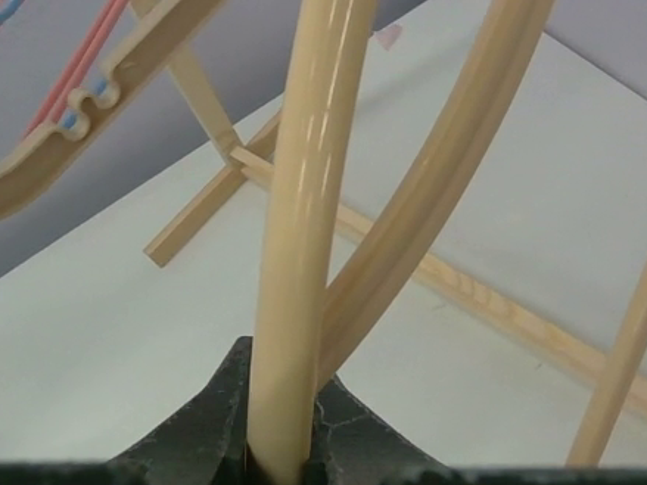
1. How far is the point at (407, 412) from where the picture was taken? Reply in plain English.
The range from the camera to the point at (407, 412) is 0.483 metres.
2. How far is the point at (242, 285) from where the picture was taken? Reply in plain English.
The range from the camera to the point at (242, 285) is 0.596 metres.
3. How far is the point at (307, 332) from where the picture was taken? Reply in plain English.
The range from the camera to the point at (307, 332) is 0.076 metres.
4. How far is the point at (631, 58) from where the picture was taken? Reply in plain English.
The range from the camera to the point at (631, 58) is 0.562 metres.
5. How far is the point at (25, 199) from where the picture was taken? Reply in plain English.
The range from the camera to the point at (25, 199) is 0.202 metres.
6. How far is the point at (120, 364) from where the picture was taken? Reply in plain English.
The range from the camera to the point at (120, 364) is 0.588 metres.
